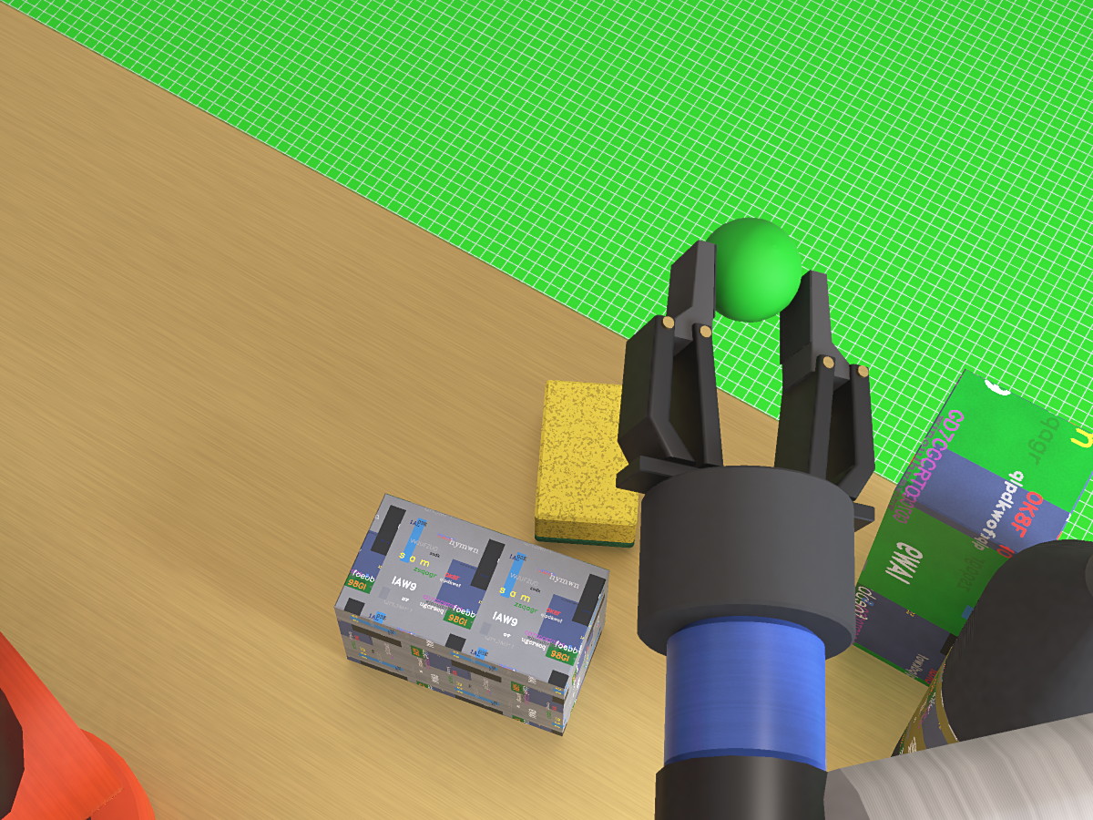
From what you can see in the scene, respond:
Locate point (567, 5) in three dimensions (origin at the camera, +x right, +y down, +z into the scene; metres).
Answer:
(0.023, -0.430, 2.018)

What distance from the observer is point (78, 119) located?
119.3 centimetres

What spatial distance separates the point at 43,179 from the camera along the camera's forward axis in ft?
3.846

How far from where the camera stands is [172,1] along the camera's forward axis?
201.8 centimetres

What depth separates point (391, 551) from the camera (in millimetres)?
974

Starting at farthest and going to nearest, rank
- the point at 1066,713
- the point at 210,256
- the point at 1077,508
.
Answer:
the point at 1077,508, the point at 210,256, the point at 1066,713

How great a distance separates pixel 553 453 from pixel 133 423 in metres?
0.247

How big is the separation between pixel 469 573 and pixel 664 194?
3.281 feet

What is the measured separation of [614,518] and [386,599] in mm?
142

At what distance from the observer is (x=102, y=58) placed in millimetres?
1215

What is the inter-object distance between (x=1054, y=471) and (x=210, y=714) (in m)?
0.458

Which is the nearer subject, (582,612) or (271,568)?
(582,612)

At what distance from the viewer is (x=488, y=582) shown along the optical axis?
96.6 centimetres

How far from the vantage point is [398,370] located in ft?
3.650

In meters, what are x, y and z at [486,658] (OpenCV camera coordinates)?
(-0.030, 0.124, 0.947)

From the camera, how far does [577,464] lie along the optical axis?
3.437 ft

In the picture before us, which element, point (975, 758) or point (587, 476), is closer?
point (975, 758)
